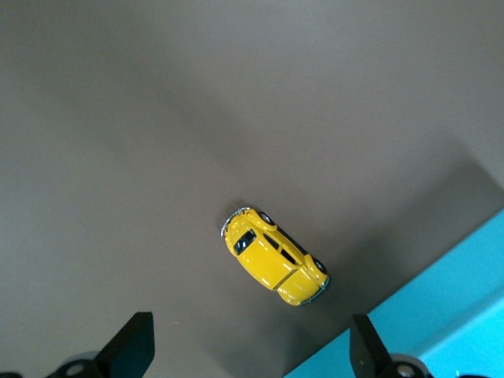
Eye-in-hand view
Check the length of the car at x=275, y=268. 11.5 cm
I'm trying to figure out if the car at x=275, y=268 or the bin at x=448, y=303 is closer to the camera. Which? The bin
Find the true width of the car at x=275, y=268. 5.2 cm
